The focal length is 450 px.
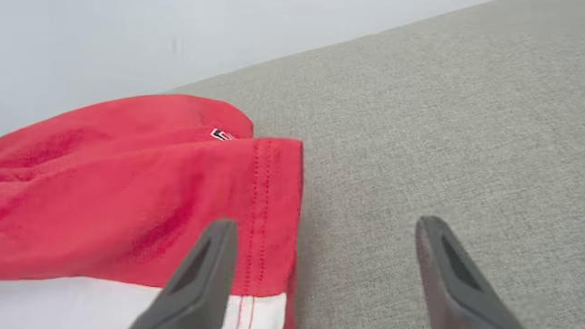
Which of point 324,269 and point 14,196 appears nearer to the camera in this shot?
point 324,269

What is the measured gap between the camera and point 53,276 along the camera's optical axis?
0.205 metres

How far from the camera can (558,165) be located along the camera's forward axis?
212mm

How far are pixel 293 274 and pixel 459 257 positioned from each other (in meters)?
0.099

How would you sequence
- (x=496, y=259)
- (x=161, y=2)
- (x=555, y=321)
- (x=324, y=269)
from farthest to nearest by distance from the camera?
(x=161, y=2), (x=324, y=269), (x=496, y=259), (x=555, y=321)

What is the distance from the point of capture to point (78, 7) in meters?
0.586

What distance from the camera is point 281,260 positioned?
0.579 ft

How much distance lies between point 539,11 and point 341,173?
26.5cm

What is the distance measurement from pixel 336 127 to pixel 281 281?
0.461 ft

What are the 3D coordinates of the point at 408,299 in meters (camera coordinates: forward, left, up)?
(0.176, -0.048, -0.056)

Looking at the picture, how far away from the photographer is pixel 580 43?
0.309m

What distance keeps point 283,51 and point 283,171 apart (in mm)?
454

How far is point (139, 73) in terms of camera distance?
0.626 metres

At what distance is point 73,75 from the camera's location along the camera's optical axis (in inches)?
24.65

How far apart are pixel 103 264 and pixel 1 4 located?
0.516 metres

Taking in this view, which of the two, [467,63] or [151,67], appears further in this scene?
[151,67]

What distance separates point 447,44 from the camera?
36.1 cm

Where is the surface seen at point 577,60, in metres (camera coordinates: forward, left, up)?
(0.288, -0.191, 0.071)

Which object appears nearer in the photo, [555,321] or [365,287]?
[555,321]

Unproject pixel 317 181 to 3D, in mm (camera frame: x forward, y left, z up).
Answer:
(250, -15, -9)

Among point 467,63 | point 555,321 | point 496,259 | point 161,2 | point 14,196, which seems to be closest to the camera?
point 555,321

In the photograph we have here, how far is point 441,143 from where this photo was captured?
249 mm

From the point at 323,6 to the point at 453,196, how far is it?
43.0 centimetres
